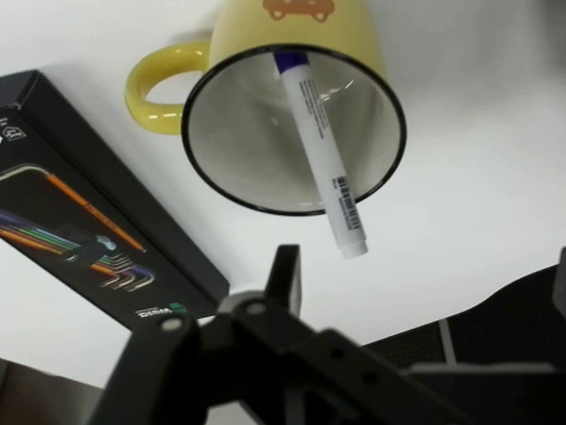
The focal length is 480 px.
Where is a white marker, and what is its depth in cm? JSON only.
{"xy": [321, 141], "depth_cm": 22.8}
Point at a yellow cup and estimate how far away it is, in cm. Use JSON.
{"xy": [242, 29], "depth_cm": 19.1}
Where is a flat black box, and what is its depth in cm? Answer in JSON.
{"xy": [67, 192], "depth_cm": 29.9}
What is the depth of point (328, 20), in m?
0.19
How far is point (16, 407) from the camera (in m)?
1.44
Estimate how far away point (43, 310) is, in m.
0.47
